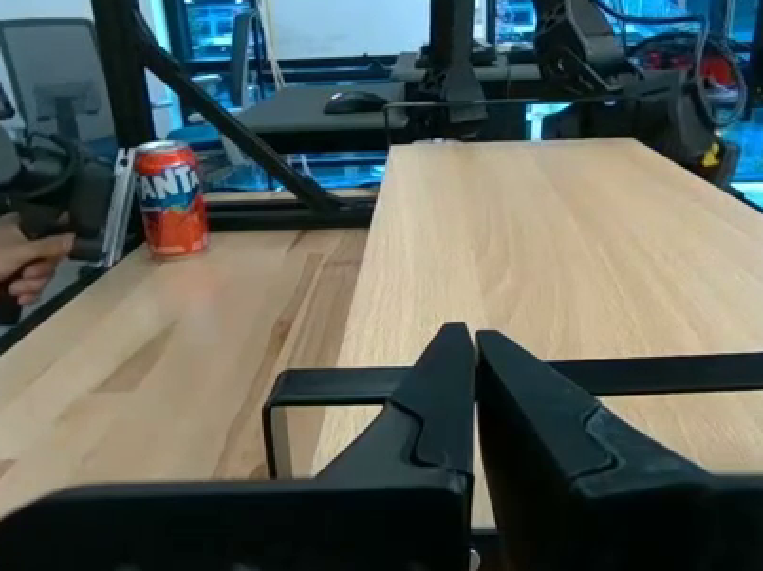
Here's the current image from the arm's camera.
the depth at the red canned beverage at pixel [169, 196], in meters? From where the picture was taken, the red canned beverage at pixel [169, 196] is about 0.673 meters away.
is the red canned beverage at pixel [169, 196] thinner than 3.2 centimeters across no
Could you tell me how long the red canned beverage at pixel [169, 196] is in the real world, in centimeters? Taking its longest dimension, the red canned beverage at pixel [169, 196] measures about 12.9 centimeters.
